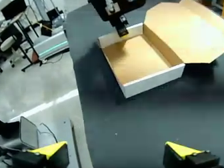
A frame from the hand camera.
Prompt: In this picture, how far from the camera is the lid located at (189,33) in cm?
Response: 29.0

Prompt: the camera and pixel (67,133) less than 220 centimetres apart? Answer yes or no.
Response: yes

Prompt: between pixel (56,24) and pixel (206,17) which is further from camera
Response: pixel (56,24)

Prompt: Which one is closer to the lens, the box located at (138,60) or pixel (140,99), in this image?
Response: pixel (140,99)

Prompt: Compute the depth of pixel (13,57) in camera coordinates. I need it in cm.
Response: 214.2

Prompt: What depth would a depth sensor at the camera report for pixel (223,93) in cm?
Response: 24.4

